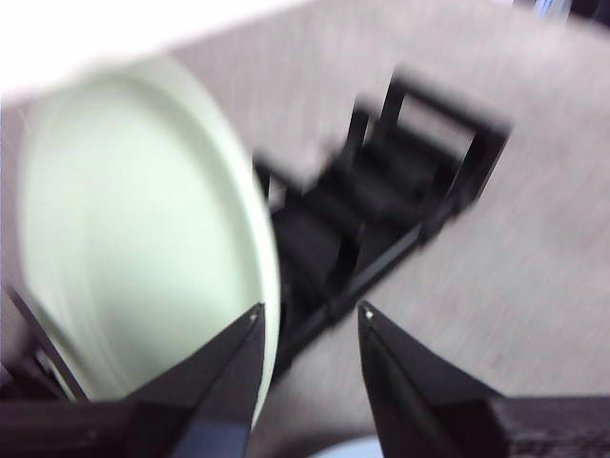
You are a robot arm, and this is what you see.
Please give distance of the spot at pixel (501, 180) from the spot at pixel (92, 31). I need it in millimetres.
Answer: 483 mm.
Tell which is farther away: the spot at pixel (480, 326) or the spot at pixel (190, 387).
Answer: The spot at pixel (480, 326).
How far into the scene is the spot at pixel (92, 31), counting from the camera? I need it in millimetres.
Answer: 503 mm.
